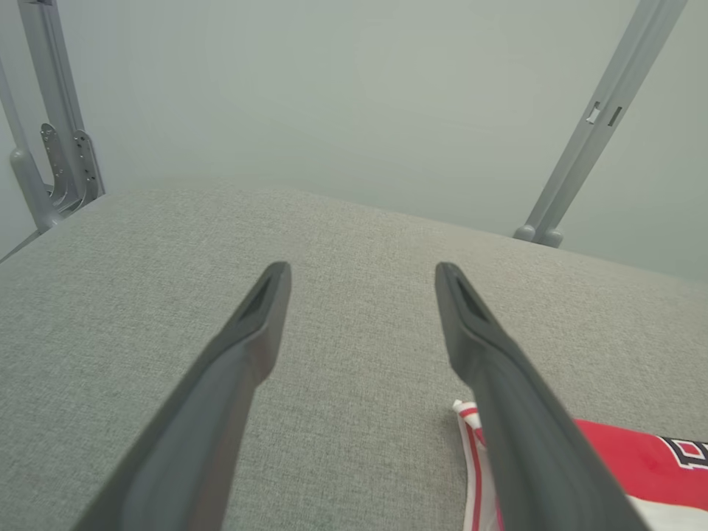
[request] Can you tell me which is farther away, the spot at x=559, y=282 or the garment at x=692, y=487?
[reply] spot at x=559, y=282
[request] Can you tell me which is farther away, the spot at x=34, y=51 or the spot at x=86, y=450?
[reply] spot at x=34, y=51
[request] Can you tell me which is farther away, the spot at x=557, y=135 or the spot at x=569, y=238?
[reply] spot at x=569, y=238
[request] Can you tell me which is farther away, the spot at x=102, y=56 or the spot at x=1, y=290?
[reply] spot at x=102, y=56
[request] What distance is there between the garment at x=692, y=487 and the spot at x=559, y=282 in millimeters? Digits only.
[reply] 208
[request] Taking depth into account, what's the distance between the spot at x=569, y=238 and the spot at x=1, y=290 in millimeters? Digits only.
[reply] 912
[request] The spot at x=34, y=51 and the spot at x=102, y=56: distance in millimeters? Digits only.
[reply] 128
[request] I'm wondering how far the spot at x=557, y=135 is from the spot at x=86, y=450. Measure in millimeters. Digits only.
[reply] 770
